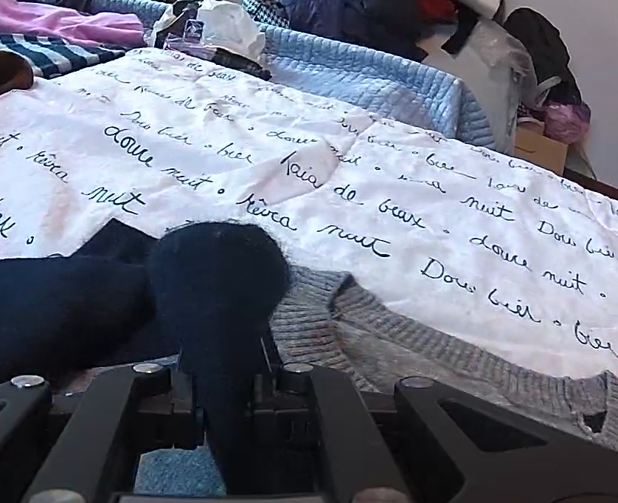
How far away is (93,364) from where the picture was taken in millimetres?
212

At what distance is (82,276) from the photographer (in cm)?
23.2

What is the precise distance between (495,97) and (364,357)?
5.489 ft

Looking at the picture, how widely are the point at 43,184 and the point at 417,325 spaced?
239mm

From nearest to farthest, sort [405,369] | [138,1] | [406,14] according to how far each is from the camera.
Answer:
[405,369] < [138,1] < [406,14]

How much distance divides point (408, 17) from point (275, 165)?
1404mm

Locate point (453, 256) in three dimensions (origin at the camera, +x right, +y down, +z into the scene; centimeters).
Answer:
(9.5, 0.4, 35.4)

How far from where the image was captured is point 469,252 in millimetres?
362

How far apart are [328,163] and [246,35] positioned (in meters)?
0.510

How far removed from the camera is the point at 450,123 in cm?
82.0

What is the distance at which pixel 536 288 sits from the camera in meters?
0.343

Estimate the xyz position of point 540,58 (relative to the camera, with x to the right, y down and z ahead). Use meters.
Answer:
(0.880, -0.682, 1.828)

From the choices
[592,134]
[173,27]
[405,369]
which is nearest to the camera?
[405,369]

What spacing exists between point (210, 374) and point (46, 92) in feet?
1.426

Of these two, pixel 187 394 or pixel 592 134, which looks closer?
pixel 187 394

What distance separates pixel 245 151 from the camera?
43.3 cm

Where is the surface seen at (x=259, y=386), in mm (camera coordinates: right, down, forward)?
(-9, 25, 101)

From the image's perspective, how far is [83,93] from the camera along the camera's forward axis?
18.31 inches

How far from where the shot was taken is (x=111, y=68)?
54.8 cm

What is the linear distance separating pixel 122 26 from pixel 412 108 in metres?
0.498

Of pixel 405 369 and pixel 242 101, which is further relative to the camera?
pixel 242 101

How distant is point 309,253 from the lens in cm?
31.9
